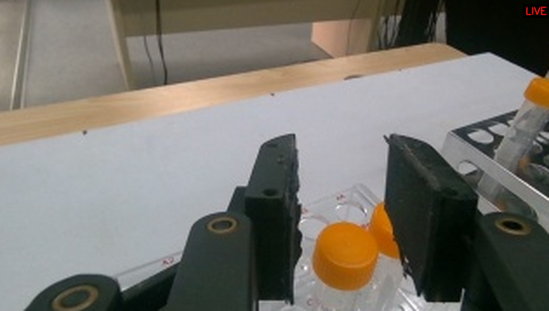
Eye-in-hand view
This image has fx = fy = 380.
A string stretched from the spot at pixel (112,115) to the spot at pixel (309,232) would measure 0.323 m.
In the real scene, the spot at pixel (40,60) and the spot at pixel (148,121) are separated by 2.046 m, point to point.
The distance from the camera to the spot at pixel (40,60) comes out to 2.064 m.
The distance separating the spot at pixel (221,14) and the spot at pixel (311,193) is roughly 1.386 m.
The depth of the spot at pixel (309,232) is 0.193 m.
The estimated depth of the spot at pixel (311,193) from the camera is 0.317 m.
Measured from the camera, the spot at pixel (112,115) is 0.434 m away.
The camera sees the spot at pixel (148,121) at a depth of 0.393 m.
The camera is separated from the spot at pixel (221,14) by 1.543 m.
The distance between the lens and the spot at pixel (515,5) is 1.136 m.
